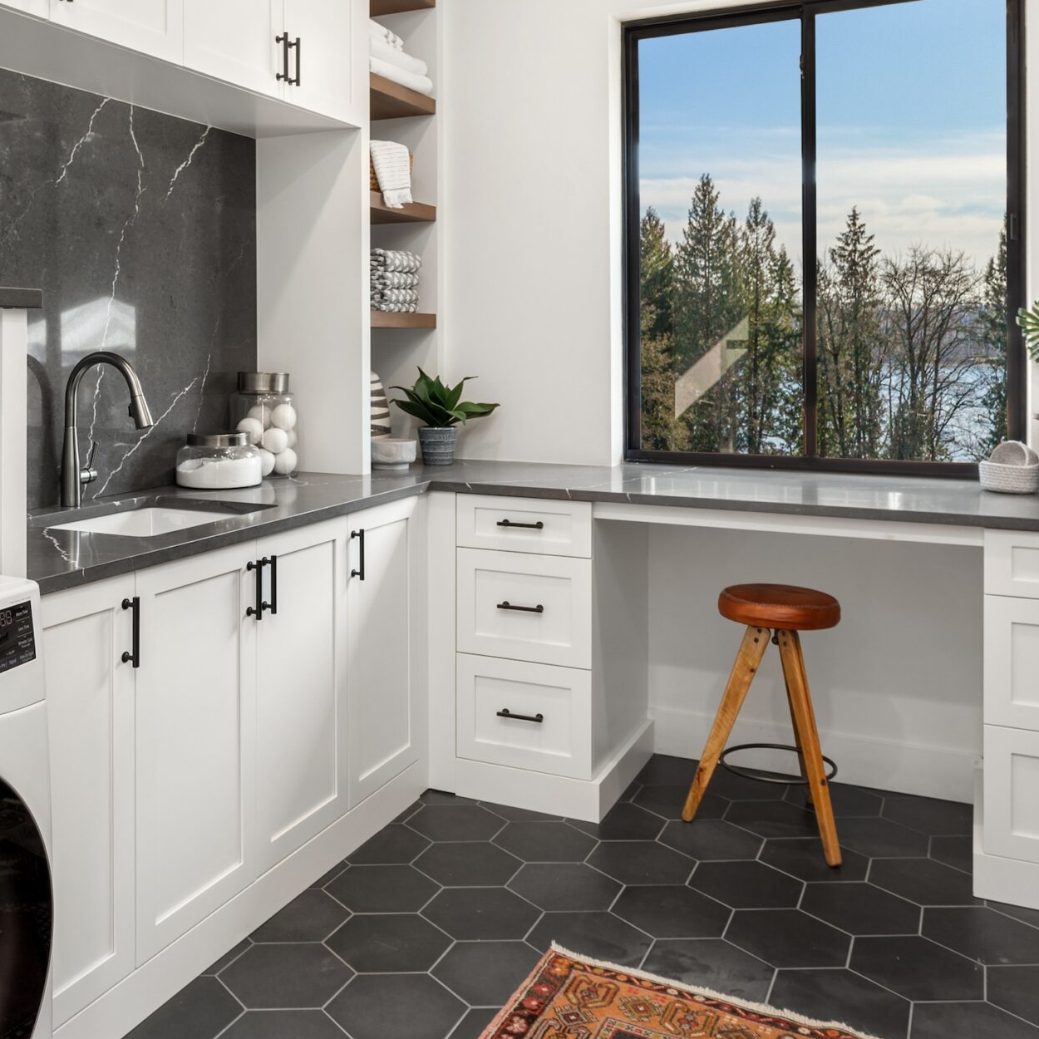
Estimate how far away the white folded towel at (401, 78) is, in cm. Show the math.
Edge pixels: (369, 61), (432, 88)
Physical size ≈ 20.6 cm
Size in the image = √((432 - 369)² + (88 - 61)²) = 69 px
Focal length ≈ 1170 px
Distance from the camera = focal length · physical size / size in the image = 1170 · 20.6 / 69 = 349.3 cm
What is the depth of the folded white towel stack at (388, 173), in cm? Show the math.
Edge pixels: (389, 140), (394, 208)
Physical size ≈ 19.6 cm
Size in the image = √((394 - 389)² + (208 - 140)²) = 68 px
Distance from the camera = focal length · physical size / size in the image = 1170 · 19.6 / 68 = 337.2 cm
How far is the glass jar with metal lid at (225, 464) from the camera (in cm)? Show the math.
Edge pixels: (176, 465), (263, 458)
Physical size ≈ 21.6 cm
Size in the image = √((263 - 176)² + (465 - 458)²) = 87 px
Distance from the camera = focal length · physical size / size in the image = 1170 · 21.6 / 87 = 290.5 cm
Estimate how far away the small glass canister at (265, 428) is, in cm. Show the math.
Edge pixels: (256, 371), (264, 477)
Physical size ≈ 29.0 cm
Size in the image = √((264 - 256)² + (477 - 371)²) = 106 px
Distance from the camera = focal length · physical size / size in the image = 1170 · 29.0 / 106 = 320.1 cm
